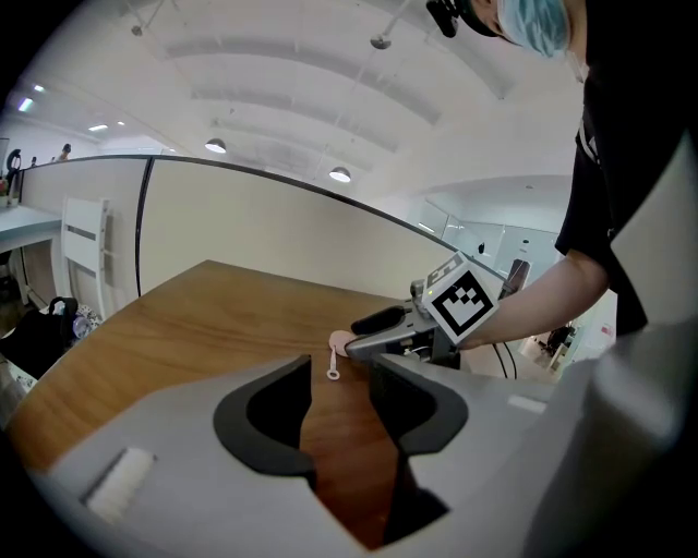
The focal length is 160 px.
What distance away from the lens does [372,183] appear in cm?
466.1

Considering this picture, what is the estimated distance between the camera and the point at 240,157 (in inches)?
162.76

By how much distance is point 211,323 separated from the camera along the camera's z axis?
0.188 m

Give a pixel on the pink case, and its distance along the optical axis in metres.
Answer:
[340, 343], 0.236 metres

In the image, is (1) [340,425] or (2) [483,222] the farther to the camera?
(2) [483,222]

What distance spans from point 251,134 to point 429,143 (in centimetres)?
475.6

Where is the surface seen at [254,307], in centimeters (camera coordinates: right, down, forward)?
(-15.8, 5.7, 26.6)

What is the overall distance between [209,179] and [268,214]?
196mm

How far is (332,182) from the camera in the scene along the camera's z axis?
551.1 cm

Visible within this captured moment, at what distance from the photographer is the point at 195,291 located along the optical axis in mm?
237

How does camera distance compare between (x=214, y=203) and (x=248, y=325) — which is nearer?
(x=248, y=325)

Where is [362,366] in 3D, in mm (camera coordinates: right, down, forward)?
(25, 127, 211)

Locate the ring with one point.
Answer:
(334, 374)

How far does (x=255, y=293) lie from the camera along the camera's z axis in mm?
313

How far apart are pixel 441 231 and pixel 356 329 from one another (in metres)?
4.430

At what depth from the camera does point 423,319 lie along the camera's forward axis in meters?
0.184

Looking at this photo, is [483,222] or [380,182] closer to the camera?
[483,222]

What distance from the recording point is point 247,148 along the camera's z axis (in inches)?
156.85

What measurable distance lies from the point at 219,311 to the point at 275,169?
6.421 meters
